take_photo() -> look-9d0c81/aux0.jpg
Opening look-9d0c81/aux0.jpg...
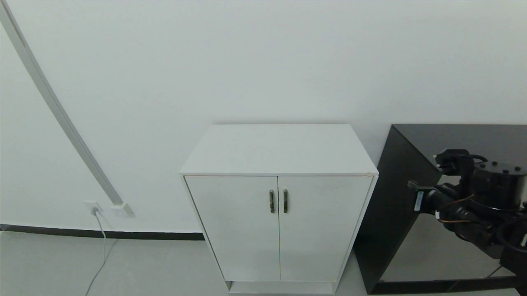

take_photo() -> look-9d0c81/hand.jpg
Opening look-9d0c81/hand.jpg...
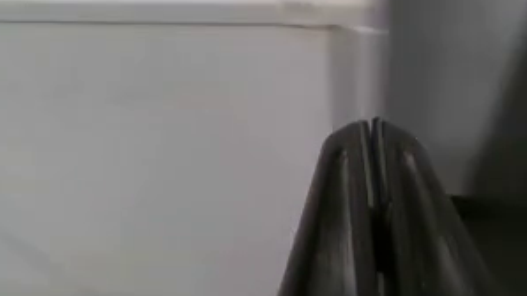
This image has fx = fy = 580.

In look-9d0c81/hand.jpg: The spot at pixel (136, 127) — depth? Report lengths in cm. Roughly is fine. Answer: That's 34cm.
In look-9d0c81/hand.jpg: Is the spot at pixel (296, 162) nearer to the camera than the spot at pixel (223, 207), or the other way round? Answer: The spot at pixel (296, 162) is closer.
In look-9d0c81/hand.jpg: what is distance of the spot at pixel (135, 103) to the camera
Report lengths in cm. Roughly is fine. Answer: That's 32cm.
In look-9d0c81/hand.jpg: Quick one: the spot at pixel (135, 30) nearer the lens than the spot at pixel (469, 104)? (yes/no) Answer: yes
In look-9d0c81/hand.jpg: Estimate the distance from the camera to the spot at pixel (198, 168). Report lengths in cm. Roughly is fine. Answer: It's about 37cm away.
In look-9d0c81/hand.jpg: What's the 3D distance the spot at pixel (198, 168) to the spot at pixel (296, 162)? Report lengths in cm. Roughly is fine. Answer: ~6cm
